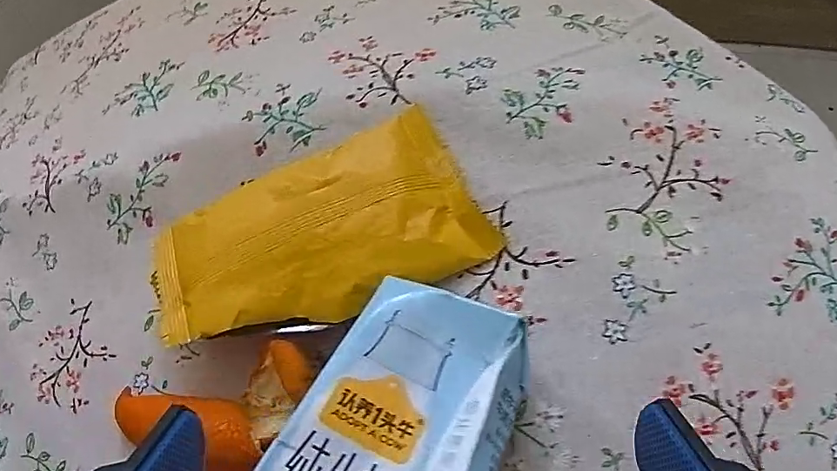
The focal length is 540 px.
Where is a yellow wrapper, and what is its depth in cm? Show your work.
Pixel: (302, 241)
Edge pixels: (161, 315), (461, 177)
Apparent size = sqrt((461 - 161)^2 + (315 - 177)^2) = 330 px
Real size: about 12.9 cm
Distance = focal length * real size / apparent size = 540 * 12.9 / 330 = 21.1 cm
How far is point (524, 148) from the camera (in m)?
0.219
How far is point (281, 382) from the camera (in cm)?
17.9
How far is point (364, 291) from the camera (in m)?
0.190
